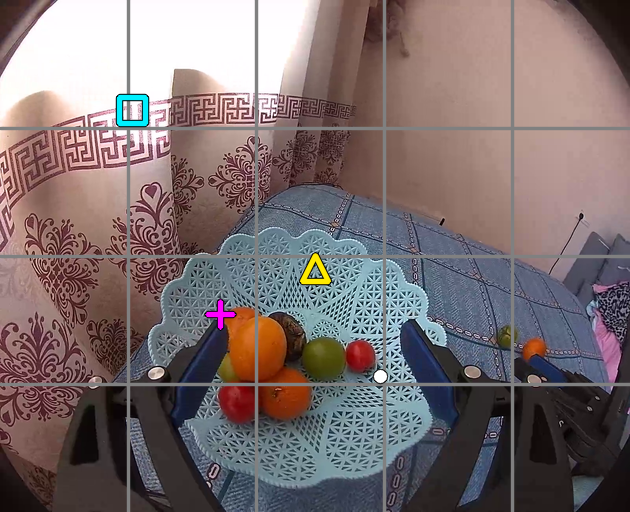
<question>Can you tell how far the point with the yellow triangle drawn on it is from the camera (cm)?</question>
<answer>24.4</answer>
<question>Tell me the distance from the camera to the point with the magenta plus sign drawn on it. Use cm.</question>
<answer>19.4</answer>
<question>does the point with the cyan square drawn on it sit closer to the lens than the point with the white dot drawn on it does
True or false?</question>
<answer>true</answer>
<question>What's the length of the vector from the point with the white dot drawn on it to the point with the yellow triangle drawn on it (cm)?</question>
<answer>12.2</answer>
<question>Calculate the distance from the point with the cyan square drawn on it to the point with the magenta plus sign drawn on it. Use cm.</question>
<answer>18.4</answer>
